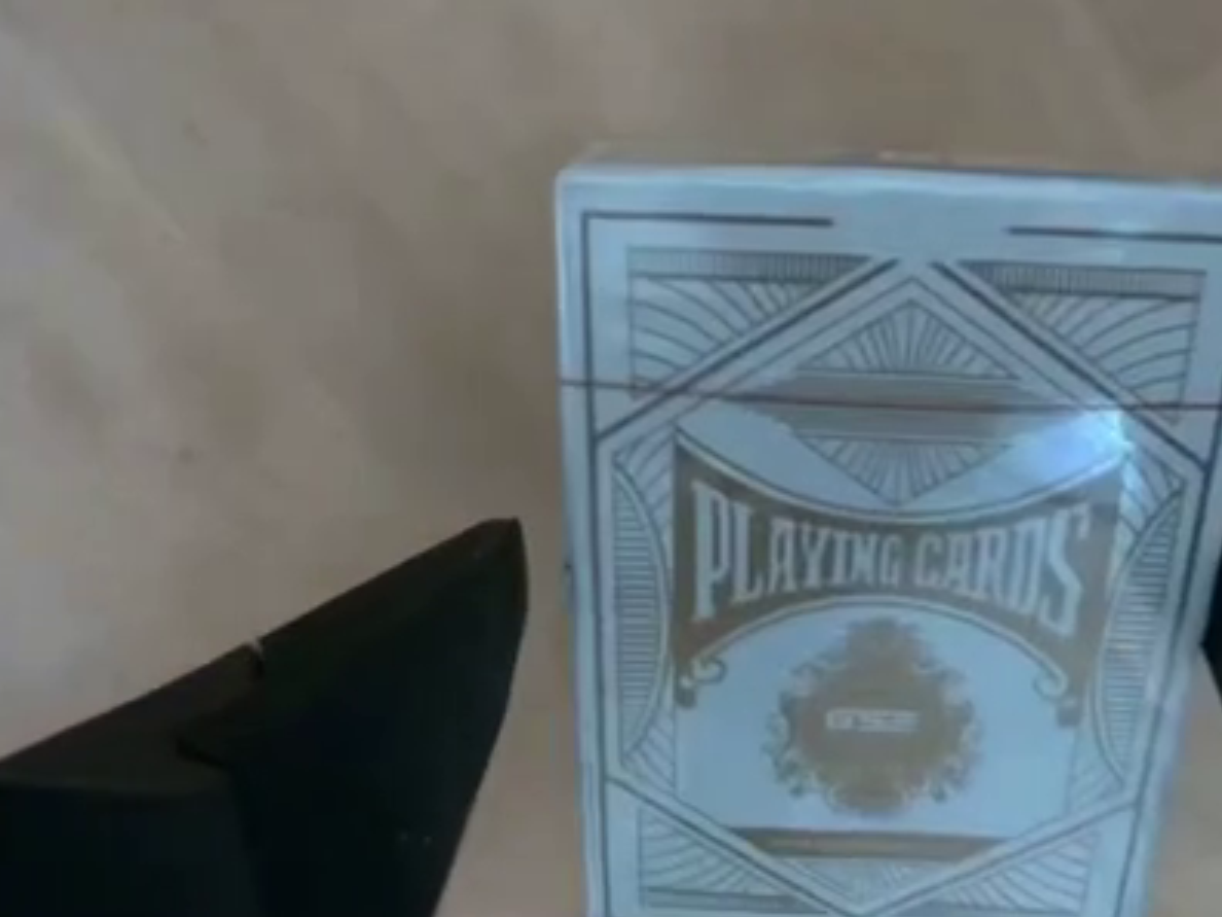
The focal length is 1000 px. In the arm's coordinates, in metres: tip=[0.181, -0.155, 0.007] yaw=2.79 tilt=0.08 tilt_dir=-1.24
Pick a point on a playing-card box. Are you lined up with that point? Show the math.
Playing-card box: at (914, 551)
Spot straight below the gripper: (855, 556)
Gap right in the picture ≈ 0.004 m
Gap up in the picture ≈ 0.010 m
Picture right, in the arm's axes = (cos(yaw), sin(yaw)) = (cos(2.79), sin(2.79)) = (-0.939, 0.344)
Picture up, in the arm's axes = (-sin(yaw), cos(yaw)) = (-0.344, -0.939)
Move = gap right × picture right + gap up × picture up = 0.004 × (-0.939, 0.344) + 0.010 × (-0.344, -0.939) = (-0.007, -0.008) m
New position = tip + move = (0.181, -0.155) + (-0.007, -0.008) = (0.174, -0.163) m
Distance to move = √((-0.007)² + (-0.008)²) = 0.011 m
Lined up (within 0.02 m)? 0.011 < 0.02, so yes
